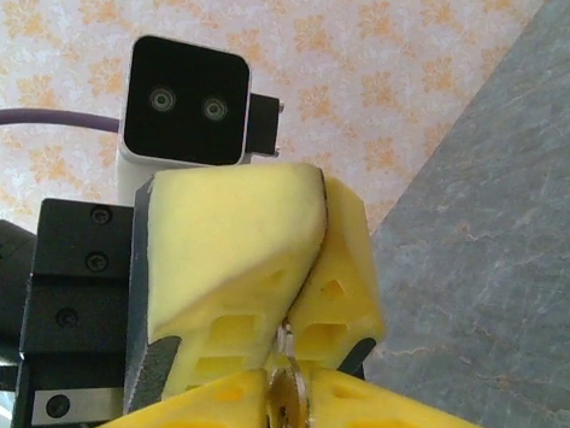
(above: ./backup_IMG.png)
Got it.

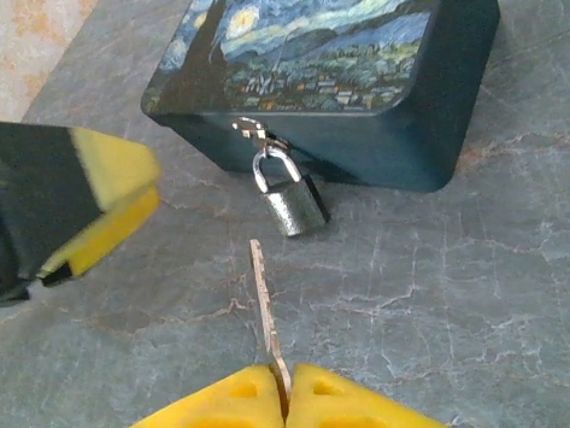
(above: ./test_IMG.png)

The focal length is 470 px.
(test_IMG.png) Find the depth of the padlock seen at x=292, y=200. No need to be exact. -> about 25 cm
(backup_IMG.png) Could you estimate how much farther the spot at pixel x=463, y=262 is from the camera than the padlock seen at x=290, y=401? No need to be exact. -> about 34 cm
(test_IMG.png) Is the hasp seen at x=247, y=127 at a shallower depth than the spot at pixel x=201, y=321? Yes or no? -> yes
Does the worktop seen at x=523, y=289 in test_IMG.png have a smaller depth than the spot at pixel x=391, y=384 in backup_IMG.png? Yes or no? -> yes
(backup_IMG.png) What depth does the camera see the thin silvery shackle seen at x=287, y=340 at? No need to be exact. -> about 9 cm
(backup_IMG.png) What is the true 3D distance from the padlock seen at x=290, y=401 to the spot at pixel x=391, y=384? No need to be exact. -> about 36 cm
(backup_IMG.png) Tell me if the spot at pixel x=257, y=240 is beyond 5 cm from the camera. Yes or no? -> yes
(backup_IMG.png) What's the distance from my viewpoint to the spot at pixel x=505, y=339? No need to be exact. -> about 34 cm
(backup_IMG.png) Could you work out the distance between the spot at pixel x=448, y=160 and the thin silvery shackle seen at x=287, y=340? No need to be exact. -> about 53 cm
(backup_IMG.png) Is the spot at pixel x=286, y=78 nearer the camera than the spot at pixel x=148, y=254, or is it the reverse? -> the spot at pixel x=148, y=254
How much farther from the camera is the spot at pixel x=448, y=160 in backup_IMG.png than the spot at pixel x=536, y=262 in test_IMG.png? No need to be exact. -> 38 cm
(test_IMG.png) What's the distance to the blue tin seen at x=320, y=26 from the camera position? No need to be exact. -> about 22 cm
